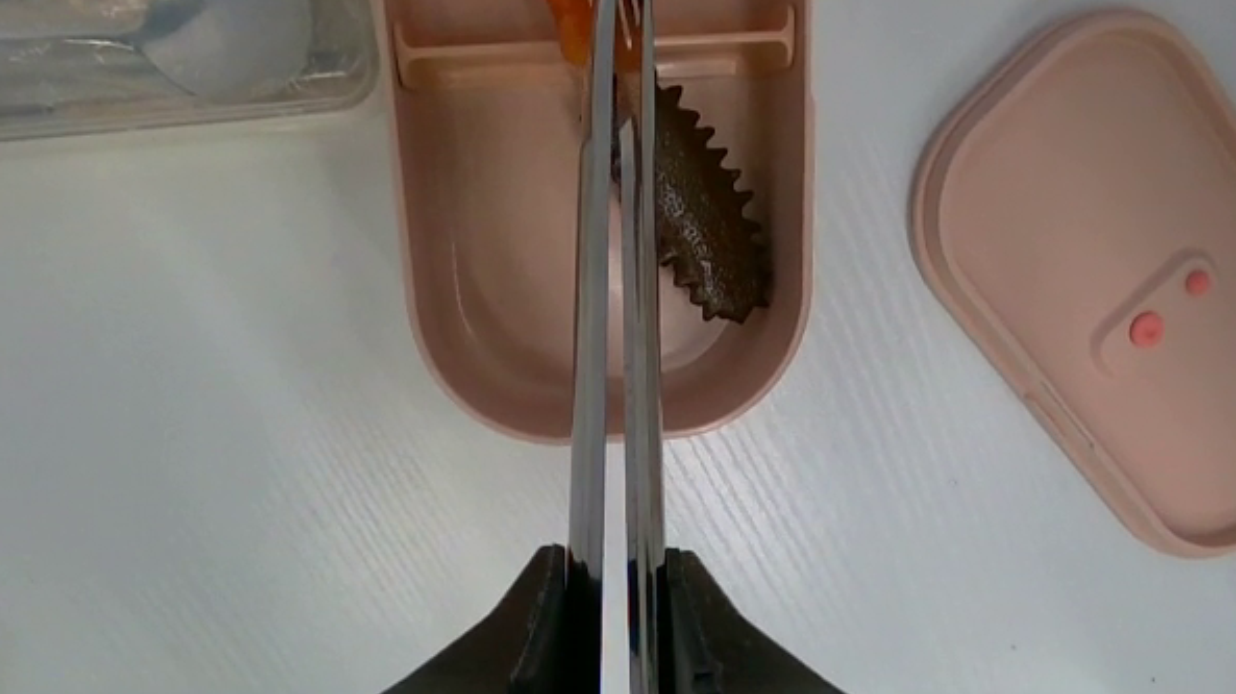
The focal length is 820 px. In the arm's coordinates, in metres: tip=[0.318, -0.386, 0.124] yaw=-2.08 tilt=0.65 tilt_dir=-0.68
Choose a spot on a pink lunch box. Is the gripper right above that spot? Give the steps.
Pink lunch box: pixel (486, 311)
Where the gripper would land: (583, 446)
Gap right in the image ≈ -0.029 m
Gap up in the image ≈ 0.041 m
Image right, in the arm's axes = (cos(yaw), sin(yaw)) = (cos(-2.08), sin(-2.08)) = (-0.487, -0.873)
Image up, in the arm's axes = (-sin(yaw), cos(yaw)) = (0.873, -0.487)
Move = gap right · image right + gap up · image up = -0.029 · (-0.487, -0.873) + 0.041 · (0.873, -0.487) = (0.050, 0.005) m
Goal = tip + move = (0.318, -0.386) + (0.050, 0.005) = (0.368, -0.381) m
Distance to move = √(0.050² + 0.005²) = 0.050 m
Lined up (within 0.02 m)? 0.050 ≥ 0.02, so no
